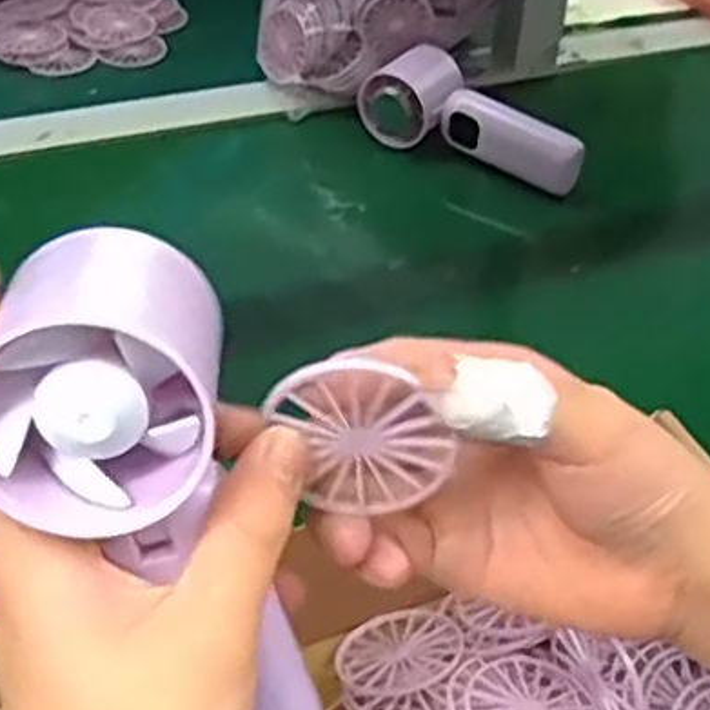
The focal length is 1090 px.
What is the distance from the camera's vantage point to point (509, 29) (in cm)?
80.7

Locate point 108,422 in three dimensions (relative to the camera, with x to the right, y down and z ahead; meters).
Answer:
(-0.054, 0.015, 0.242)

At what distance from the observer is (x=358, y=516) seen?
0.29 metres

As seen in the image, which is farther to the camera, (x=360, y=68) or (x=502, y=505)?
(x=360, y=68)

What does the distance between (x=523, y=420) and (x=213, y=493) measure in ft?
0.26

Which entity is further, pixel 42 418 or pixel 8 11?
pixel 8 11

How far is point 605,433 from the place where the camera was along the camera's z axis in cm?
28.4

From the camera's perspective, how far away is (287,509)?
0.869ft

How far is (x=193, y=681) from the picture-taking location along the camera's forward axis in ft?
0.82

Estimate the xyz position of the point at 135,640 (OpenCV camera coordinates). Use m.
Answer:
(-0.049, 0.064, 0.249)

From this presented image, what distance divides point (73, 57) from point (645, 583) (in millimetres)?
643

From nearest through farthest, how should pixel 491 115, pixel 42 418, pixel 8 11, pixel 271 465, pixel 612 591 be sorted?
pixel 42 418, pixel 271 465, pixel 612 591, pixel 491 115, pixel 8 11

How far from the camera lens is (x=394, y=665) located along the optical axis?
1.409 ft

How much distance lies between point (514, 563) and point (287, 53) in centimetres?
53.2

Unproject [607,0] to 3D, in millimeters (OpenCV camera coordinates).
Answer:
(225, -316, 955)

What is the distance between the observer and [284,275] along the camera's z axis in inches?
39.91

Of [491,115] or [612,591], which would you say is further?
[491,115]

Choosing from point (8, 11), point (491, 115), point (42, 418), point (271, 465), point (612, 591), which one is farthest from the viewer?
point (8, 11)

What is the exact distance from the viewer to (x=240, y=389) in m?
1.07

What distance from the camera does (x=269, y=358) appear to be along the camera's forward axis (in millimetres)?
1049

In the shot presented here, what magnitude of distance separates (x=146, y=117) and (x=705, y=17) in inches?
19.02

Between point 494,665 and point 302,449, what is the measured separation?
0.19m

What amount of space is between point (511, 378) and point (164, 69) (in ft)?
2.11
